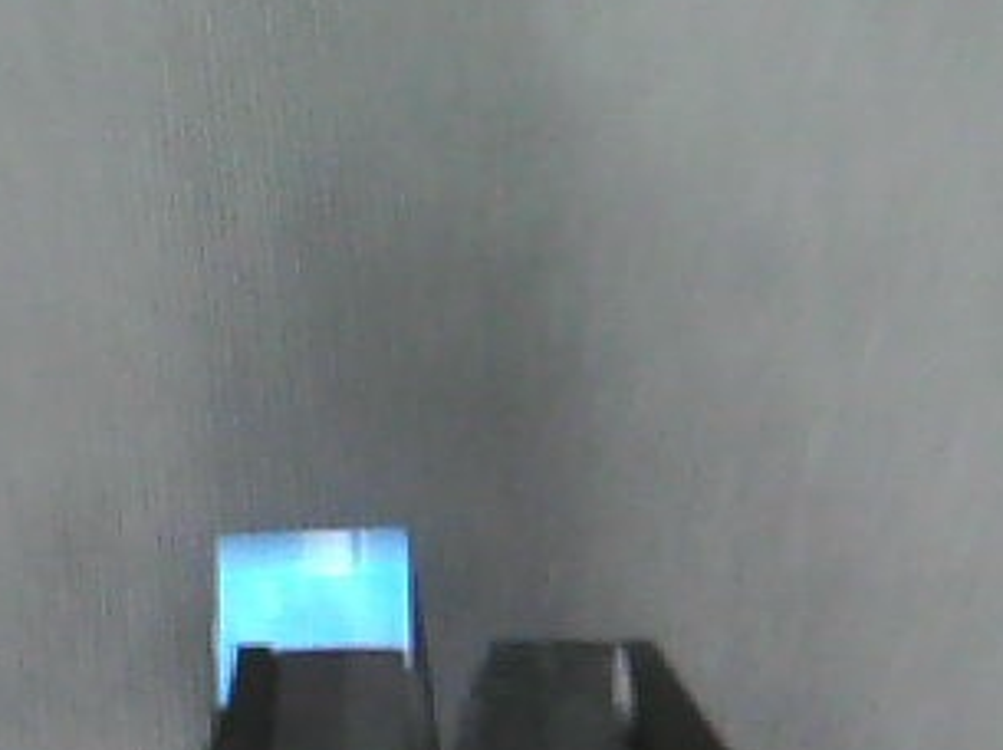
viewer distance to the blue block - 25.6 cm
